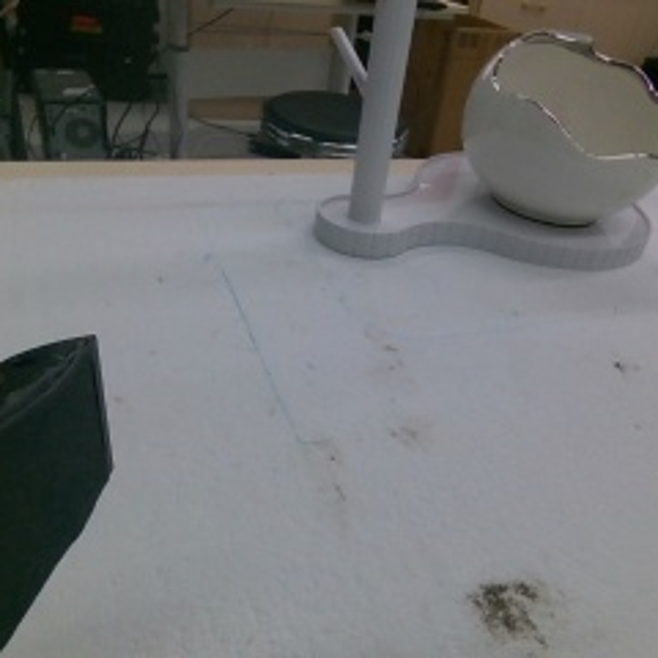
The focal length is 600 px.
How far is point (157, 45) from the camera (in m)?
2.451
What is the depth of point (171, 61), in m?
1.701
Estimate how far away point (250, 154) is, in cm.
225.9
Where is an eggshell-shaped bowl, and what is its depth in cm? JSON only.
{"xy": [538, 163], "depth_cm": 35.2}
